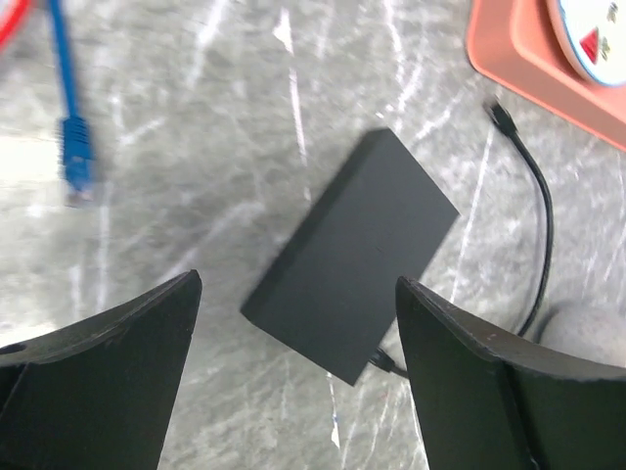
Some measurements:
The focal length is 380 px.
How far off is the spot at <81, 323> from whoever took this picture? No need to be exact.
9 centimeters

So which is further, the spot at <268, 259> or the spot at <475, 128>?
The spot at <475, 128>

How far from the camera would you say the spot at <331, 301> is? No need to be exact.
26 centimeters

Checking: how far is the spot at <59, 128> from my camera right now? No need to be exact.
20 centimeters

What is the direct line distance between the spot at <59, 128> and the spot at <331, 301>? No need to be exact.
18 centimeters

